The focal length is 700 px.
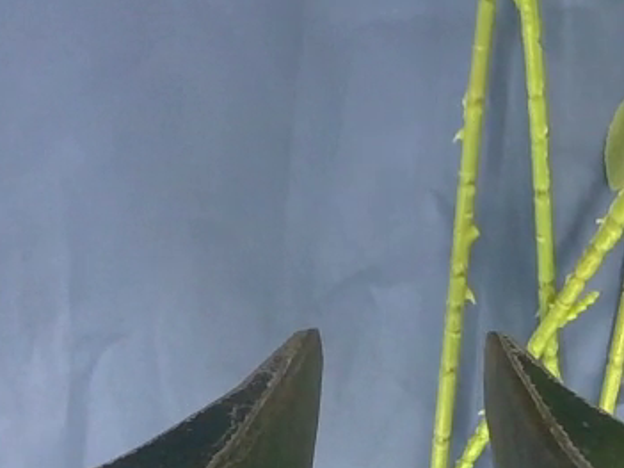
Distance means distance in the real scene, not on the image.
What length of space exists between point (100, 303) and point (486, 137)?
0.455 feet

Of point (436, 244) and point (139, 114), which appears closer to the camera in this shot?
point (436, 244)

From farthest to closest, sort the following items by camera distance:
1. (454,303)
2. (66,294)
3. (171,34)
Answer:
1. (66,294)
2. (171,34)
3. (454,303)

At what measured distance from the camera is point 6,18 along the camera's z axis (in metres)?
0.240

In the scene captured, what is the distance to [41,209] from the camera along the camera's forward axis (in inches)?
9.66

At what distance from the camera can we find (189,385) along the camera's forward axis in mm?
239

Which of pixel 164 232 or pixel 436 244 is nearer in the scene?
pixel 436 244

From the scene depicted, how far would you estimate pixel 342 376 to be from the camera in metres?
0.224

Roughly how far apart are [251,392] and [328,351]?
0.116 m

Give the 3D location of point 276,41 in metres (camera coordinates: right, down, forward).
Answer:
(-0.010, -0.059, 0.218)

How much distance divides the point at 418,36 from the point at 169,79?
0.262ft

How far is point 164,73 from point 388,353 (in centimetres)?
11.3

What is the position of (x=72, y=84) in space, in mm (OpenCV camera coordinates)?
(-76, -48, 237)

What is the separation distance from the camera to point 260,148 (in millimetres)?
223

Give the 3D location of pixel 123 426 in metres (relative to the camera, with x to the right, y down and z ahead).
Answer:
(-0.064, 0.066, 0.247)

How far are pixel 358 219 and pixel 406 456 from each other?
7.8 cm

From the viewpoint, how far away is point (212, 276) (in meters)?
0.232

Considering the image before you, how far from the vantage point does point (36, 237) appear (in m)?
0.247

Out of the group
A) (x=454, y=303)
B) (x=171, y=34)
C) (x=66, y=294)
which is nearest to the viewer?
(x=454, y=303)

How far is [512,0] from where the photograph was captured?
197 mm

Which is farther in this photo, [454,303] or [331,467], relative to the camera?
[331,467]

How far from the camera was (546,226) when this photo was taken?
194 millimetres

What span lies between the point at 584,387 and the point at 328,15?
0.138 metres
